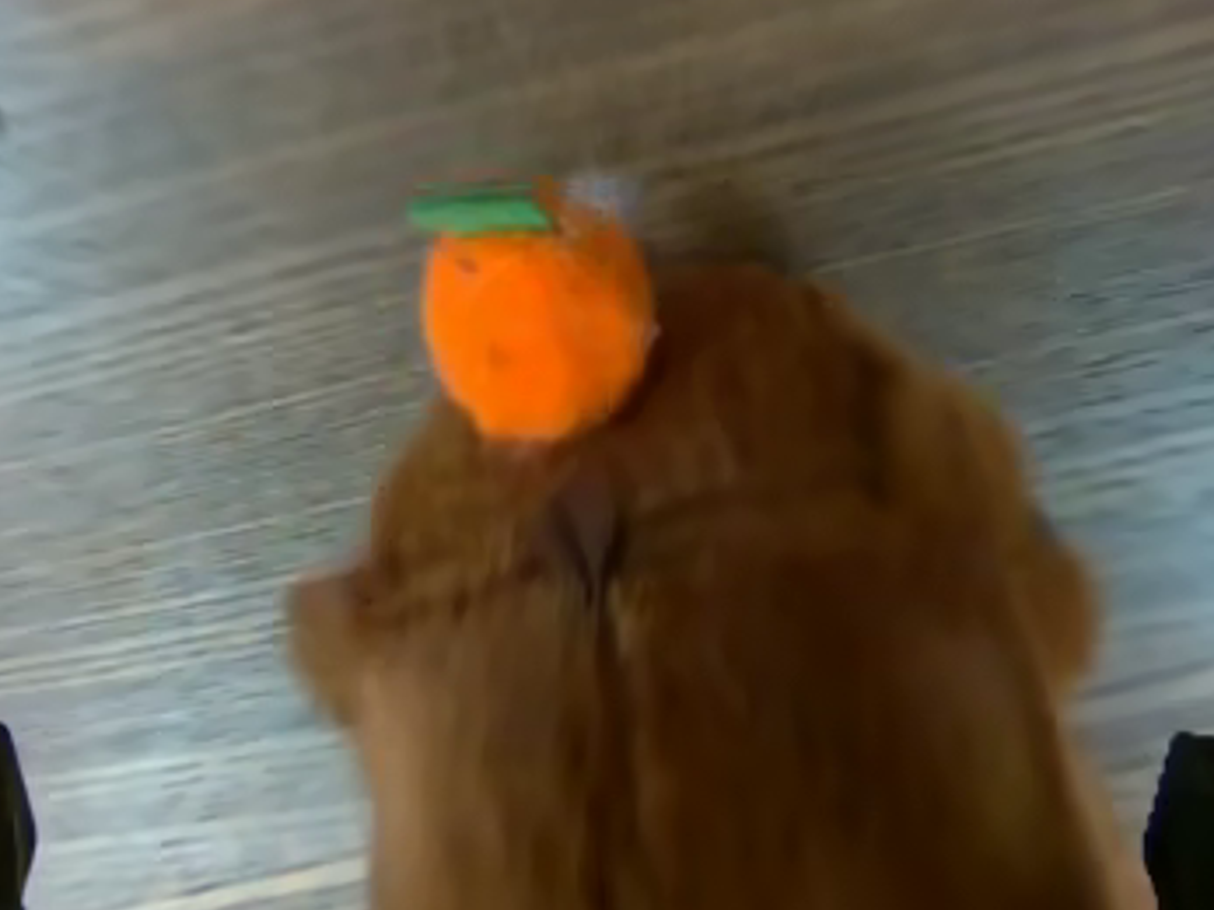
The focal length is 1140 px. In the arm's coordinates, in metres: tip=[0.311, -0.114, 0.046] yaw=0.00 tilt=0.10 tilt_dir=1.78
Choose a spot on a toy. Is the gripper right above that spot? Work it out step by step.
Toy: pixel (715, 687)
Going straight down, the gripper lands at: (595, 784)
Offset right in the image: about 0.009 m
Offset up in the image: about 0.012 m
Image right, in the arm's axes = (cos(yaw), sin(yaw)) = (cos(0.00), sin(0.00)) = (1.000, 0.000)
Image up, in the arm's axes = (-sin(yaw), cos(yaw)) = (0.000, 1.000)
Move = offset right * image right + offset up * image up = 0.009 * (1.000, 0.000) + 0.012 * (0.000, 1.000) = (0.009, 0.012) m
Target = tip + move = (0.311, -0.114) + (0.009, 0.012) = (0.320, -0.102) m
Distance to move = sqrt(0.009^2 + 0.012^2) = 0.015 m
Lined up (within 0.02 m)? 0.015 < 0.02, so yes
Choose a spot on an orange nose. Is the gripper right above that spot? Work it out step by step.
Orange nose: pixel (533, 330)
Going straight down, the gripper lands at: (595, 784)
Offset right in the image: about -0.006 m
Offset up in the image: about 0.036 m
Image right, in the arm's axes = (cos(yaw), sin(yaw)) = (cos(0.00), sin(0.00)) = (1.000, 0.000)
Image up, in the arm's axes = (-sin(yaw), cos(yaw)) = (0.000, 1.000)
Move = offset right * image right + offset up * image up = -0.006 * (1.000, 0.000) + 0.036 * (0.000, 1.000) = (-0.006, 0.036) m
Target = tip + move = (0.311, -0.114) + (-0.006, 0.036) = (0.305, -0.078) m
Distance to move = sqrt((-0.006)^2 + 0.036^2) = 0.036 m
Lined up (within 0.02 m)? 0.036 >= 0.02, so no
